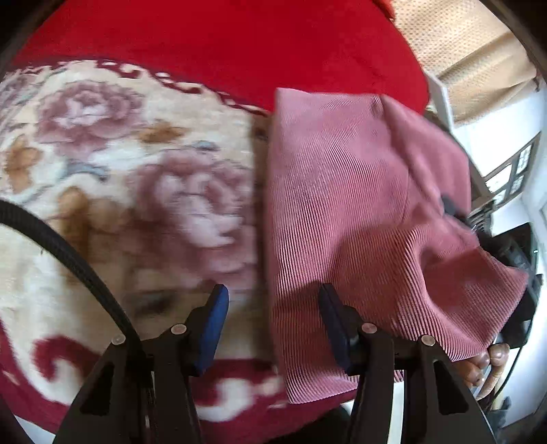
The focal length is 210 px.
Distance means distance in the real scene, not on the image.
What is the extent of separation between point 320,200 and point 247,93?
0.299 m

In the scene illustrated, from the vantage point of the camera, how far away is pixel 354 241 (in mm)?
129

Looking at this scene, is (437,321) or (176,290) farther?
(176,290)

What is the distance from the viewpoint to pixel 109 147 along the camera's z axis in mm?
121

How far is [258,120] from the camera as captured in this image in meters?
0.241

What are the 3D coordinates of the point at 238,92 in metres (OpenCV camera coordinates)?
(-0.060, -0.252, 0.304)

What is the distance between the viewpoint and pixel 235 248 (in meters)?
0.141

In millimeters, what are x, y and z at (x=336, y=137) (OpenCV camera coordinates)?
(56, -85, 164)

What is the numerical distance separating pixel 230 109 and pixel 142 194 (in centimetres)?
16.8

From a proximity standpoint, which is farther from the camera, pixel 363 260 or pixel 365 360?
pixel 363 260

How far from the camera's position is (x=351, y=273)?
0.118m

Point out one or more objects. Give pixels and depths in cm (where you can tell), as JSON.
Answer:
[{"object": "red quilt", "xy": [222, 41]}, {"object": "pink corduroy garment", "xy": [342, 204], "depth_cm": 14.1}]

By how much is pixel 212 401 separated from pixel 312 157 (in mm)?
181

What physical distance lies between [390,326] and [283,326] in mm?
59

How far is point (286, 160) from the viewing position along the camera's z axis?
15.4 cm

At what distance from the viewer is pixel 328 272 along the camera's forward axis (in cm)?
12.3

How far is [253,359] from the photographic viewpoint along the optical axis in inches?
4.52

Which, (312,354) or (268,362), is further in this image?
(268,362)
